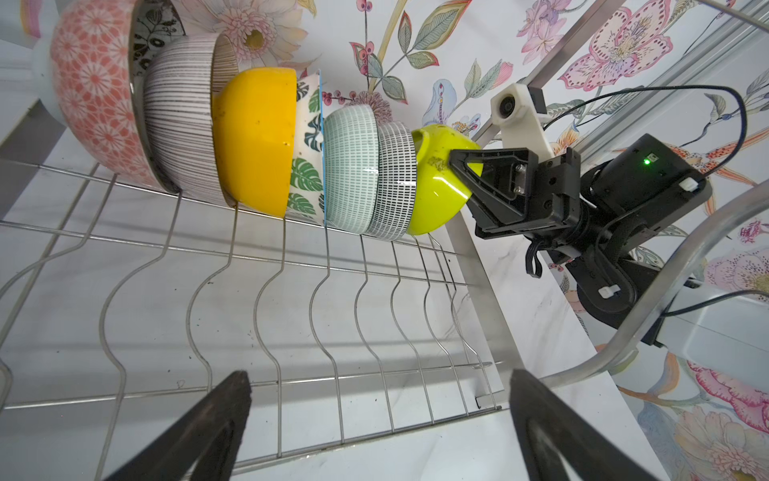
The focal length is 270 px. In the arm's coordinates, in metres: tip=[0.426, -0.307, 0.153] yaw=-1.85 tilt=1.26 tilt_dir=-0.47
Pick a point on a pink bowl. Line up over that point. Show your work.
Pink bowl: pixel (92, 42)
Where the gripper would land: (277, 438)
Offset right in the picture ≈ -0.156 m
Offset up in the picture ≈ 0.128 m
Picture right, in the arm's axes = (cos(yaw), sin(yaw)) = (cos(-1.85), sin(-1.85)) = (-0.276, -0.961)
Picture up, in the arm's axes = (-sin(yaw), cos(yaw)) = (0.961, -0.276)
Move = offset right × picture right + offset up × picture up = -0.156 × (-0.276, -0.961) + 0.128 × (0.961, -0.276) = (0.166, 0.115) m
Goal = tip + move = (0.426, -0.307) + (0.166, 0.115) = (0.592, -0.192) m
Distance to move = √(0.166² + 0.115²) = 0.202 m
Lined up already (within 0.02 m)? 0.202 ≥ 0.02, so no
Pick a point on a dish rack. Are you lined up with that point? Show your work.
Dish rack: pixel (166, 291)
Where the gripper would land: (277, 438)
Offset right in the picture ≈ -0.100 m
Offset up in the picture ≈ 0.075 m
Picture right, in the arm's axes = (cos(yaw), sin(yaw)) = (cos(-1.85), sin(-1.85)) = (-0.276, -0.961)
Picture up, in the arm's axes = (-sin(yaw), cos(yaw)) = (0.961, -0.276)
Move = offset right × picture right + offset up × picture up = -0.100 × (-0.276, -0.961) + 0.075 × (0.961, -0.276) = (0.100, 0.075) m
Goal = tip + move = (0.426, -0.307) + (0.100, 0.075) = (0.526, -0.232) m
Distance to move = √(0.100² + 0.075²) = 0.125 m
Lined up (within 0.02 m)? 0.125 ≥ 0.02, so no
